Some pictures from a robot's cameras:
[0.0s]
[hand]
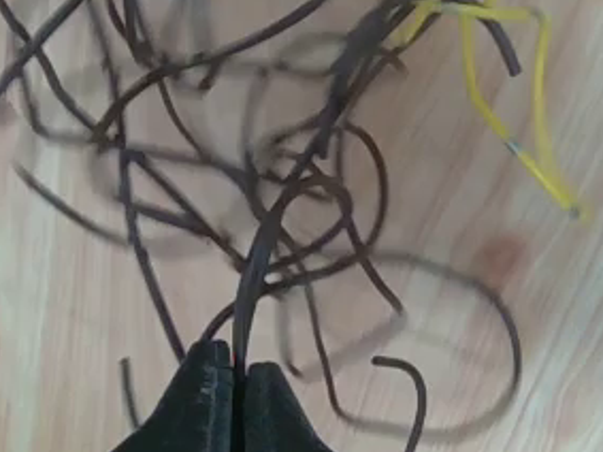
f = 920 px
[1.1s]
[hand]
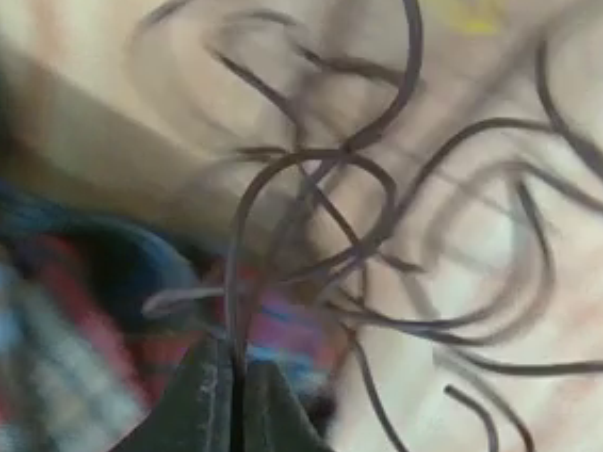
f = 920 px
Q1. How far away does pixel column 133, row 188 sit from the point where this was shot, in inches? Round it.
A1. 10 inches

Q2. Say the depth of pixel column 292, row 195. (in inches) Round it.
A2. 9 inches

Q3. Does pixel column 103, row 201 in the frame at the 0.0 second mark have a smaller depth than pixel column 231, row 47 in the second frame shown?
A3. no

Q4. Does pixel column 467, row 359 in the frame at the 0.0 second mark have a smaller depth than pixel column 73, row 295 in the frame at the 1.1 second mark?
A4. no

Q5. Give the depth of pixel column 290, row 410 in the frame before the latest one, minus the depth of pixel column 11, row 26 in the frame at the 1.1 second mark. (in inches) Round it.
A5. -5 inches

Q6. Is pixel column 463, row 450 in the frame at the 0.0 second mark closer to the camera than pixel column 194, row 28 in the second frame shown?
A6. no

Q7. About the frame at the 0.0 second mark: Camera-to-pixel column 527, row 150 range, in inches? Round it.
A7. 9 inches

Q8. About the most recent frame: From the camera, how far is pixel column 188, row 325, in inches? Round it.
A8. 9 inches

